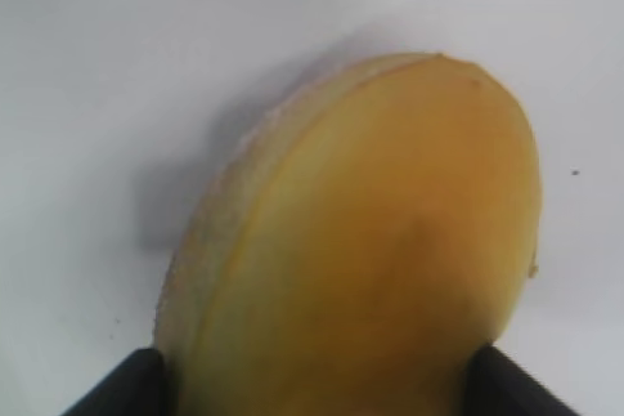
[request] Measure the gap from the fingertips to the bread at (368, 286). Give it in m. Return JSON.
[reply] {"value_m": 0.032}
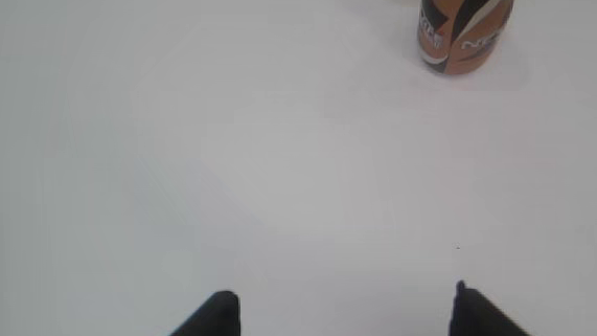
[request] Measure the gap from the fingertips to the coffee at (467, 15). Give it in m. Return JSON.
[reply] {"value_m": 0.240}
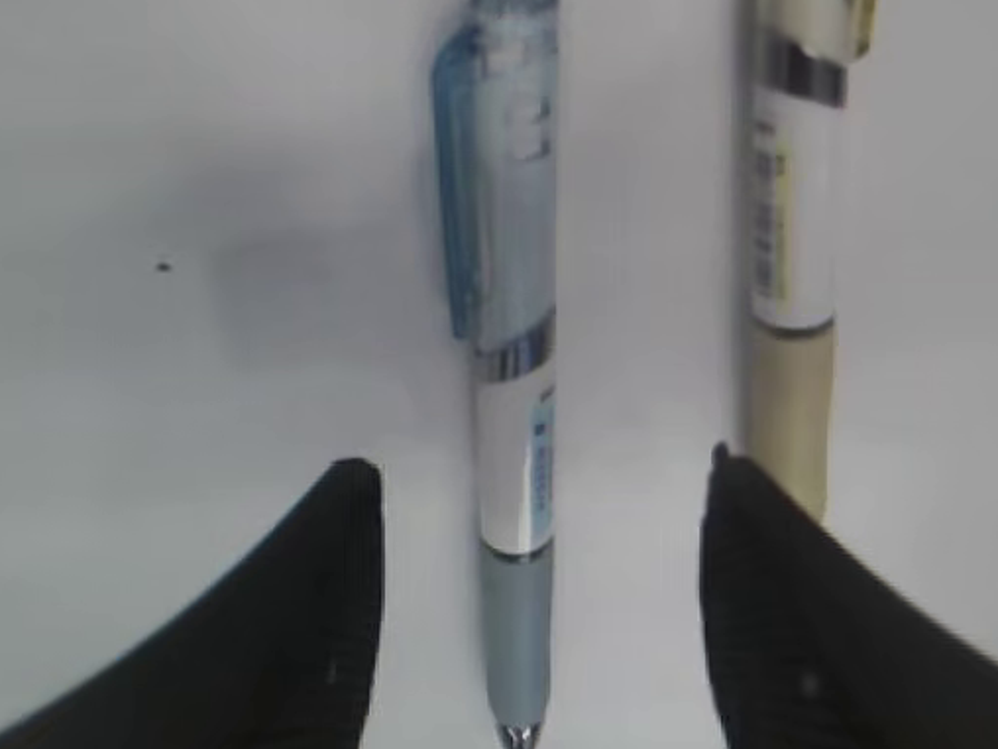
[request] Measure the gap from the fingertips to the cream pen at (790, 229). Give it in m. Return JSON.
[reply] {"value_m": 0.050}
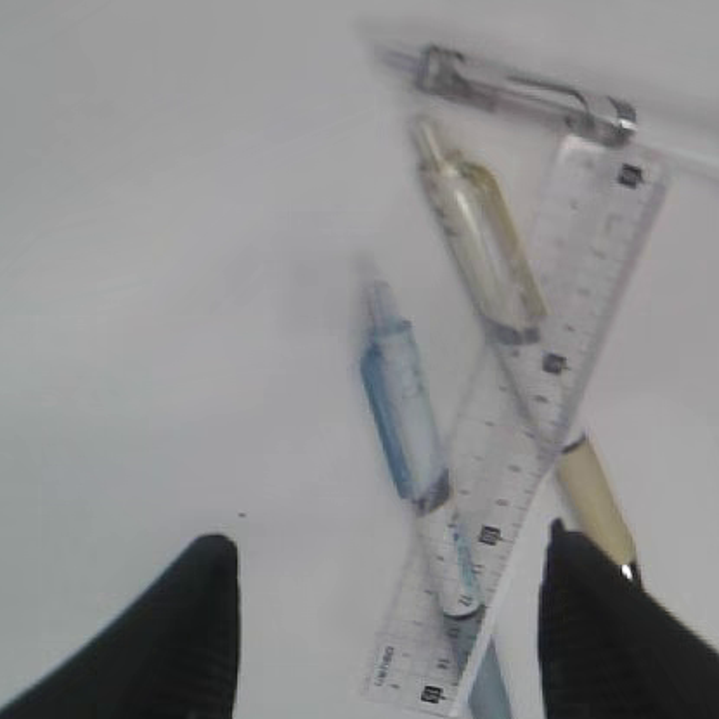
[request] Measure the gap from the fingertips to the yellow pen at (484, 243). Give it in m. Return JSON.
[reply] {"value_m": 0.113}
